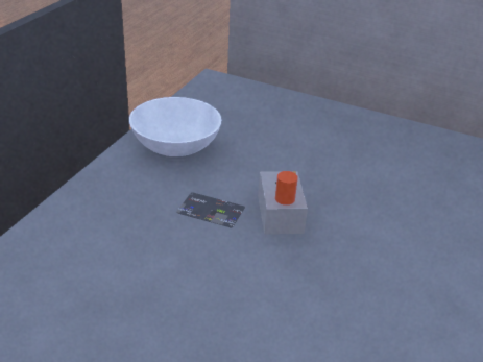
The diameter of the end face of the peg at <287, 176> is 2.8 centimetres.
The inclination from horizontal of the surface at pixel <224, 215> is 0 degrees.
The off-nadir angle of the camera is 55 degrees.
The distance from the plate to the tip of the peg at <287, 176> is 3.7 centimetres.
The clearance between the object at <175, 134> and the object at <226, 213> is 7.4 centimetres.
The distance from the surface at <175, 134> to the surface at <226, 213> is 22.5 centimetres.
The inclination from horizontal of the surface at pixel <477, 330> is 0 degrees.
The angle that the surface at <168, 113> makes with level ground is 58 degrees.
